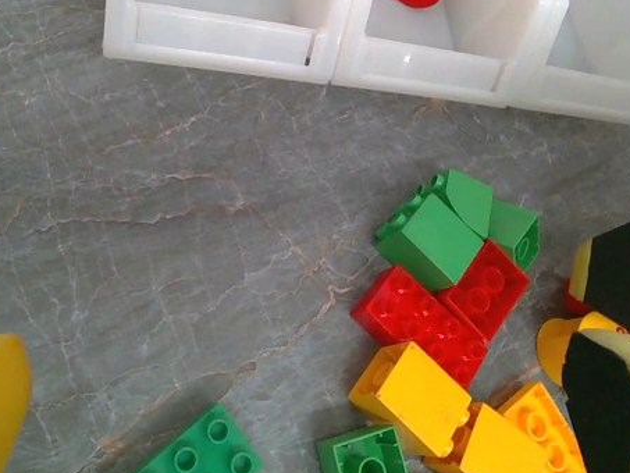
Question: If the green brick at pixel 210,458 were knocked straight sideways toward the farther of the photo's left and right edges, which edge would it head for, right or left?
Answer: right

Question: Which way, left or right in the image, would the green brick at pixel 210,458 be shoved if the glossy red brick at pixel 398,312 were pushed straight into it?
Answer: left

